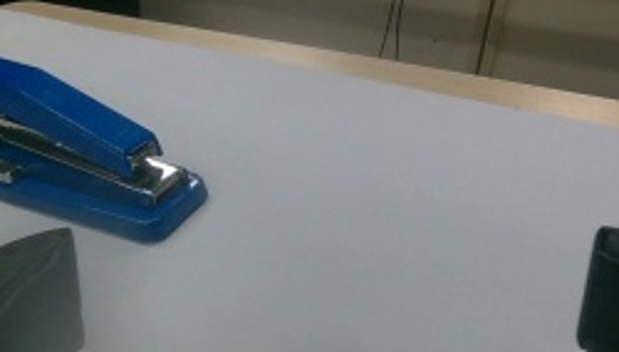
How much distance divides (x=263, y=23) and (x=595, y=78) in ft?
2.941

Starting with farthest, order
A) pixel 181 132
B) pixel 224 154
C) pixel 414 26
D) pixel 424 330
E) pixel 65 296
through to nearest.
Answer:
1. pixel 414 26
2. pixel 181 132
3. pixel 224 154
4. pixel 424 330
5. pixel 65 296

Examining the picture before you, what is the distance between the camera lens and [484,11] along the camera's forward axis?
1.402 metres

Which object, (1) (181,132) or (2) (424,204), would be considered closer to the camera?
(2) (424,204)

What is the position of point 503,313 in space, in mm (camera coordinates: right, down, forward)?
(75, 54, 210)

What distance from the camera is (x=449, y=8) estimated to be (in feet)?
4.675

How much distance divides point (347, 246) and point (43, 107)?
0.154 meters

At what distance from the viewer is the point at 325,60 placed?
50.3cm

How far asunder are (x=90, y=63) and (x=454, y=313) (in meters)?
0.347

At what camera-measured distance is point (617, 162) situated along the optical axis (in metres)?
0.312

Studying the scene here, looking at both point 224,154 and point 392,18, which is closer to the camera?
point 224,154

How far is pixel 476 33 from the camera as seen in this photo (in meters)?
1.435

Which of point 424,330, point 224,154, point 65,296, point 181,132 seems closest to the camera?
point 65,296

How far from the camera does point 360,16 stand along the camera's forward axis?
1.496 meters

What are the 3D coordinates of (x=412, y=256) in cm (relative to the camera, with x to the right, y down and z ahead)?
(4.5, 3.6, 23.8)

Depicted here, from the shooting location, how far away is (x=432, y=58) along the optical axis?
1499 mm

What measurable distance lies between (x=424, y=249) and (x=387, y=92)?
17.1 centimetres

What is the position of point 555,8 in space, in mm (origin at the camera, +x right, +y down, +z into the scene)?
(592, -400, 1354)

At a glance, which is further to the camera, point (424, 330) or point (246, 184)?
point (246, 184)

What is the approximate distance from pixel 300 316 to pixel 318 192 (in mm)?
87

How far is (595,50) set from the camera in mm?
1369

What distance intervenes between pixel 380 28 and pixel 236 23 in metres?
0.434

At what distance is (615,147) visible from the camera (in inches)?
12.87
